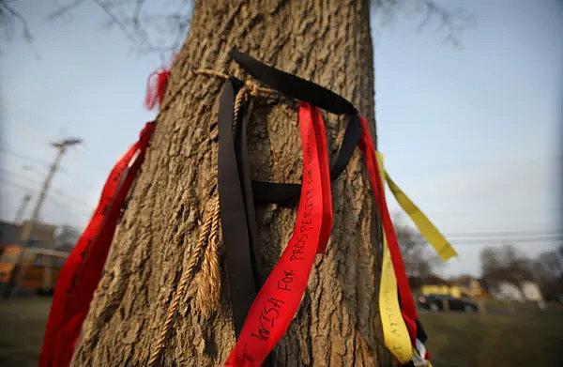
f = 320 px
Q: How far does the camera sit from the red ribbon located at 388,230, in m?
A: 0.604 m
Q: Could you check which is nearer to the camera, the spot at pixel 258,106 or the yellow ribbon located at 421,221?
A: The spot at pixel 258,106
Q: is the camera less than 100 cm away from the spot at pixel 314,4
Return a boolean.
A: True
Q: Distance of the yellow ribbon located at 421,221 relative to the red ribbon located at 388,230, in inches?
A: 6.4 in
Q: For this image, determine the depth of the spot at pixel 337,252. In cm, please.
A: 54.4 cm
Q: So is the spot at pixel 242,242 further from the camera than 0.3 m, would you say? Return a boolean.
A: True
